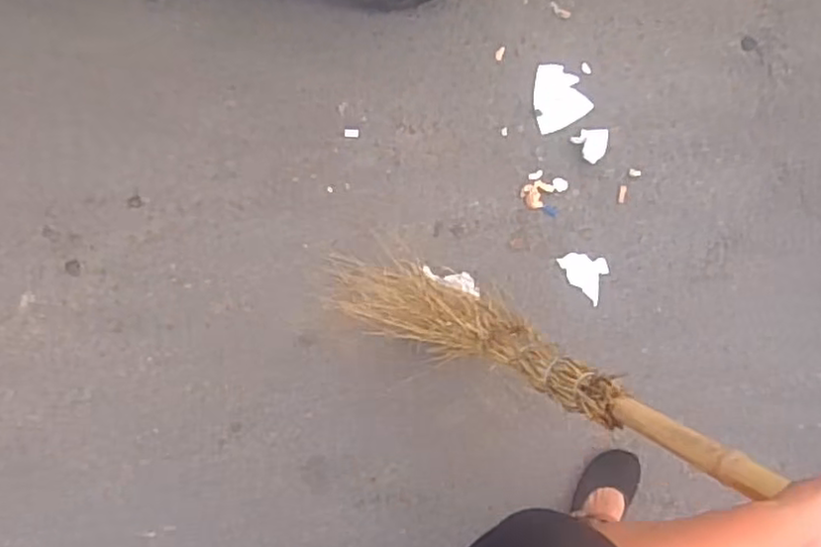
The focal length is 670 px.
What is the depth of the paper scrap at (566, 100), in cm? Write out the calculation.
Endpoints: (550, 64), (550, 135)
Actual size: about 13.9 cm
Apparent size = 135 - 64 = 71 px
Depth = focal length * actual size / apparent size = 670 * 13.9 / 71 = 131.2 cm
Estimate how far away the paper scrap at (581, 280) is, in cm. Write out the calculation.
Endpoints: (594, 257), (594, 306)
Actual size: about 9.1 cm
Apparent size = 306 - 257 = 49 px
Depth = focal length * actual size / apparent size = 670 * 9.1 / 49 = 124.4 cm
